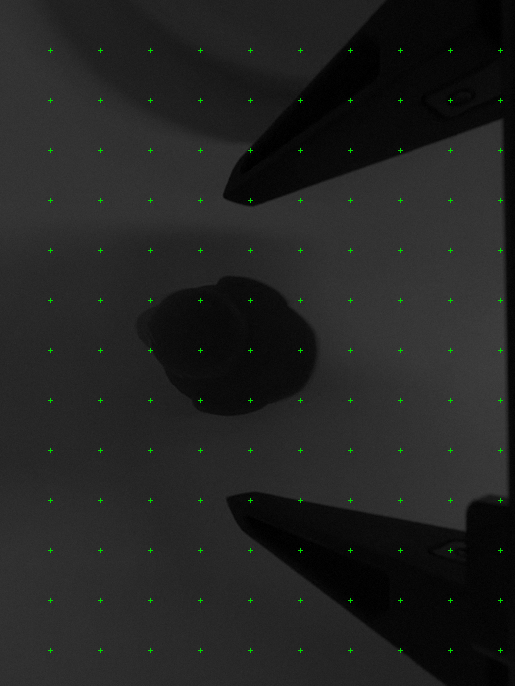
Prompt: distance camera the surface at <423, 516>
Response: Around 16.0 cm

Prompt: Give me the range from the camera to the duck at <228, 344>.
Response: Around 13.0 cm

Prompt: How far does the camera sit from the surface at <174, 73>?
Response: Around 18.1 cm

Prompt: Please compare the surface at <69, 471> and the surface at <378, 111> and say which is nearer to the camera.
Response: The surface at <378, 111>

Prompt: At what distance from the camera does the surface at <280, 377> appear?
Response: Around 14.7 cm

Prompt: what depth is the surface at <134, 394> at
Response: Around 16.8 cm

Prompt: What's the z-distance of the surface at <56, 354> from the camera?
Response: Around 17.0 cm

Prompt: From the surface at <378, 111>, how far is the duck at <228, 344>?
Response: Around 6.9 cm

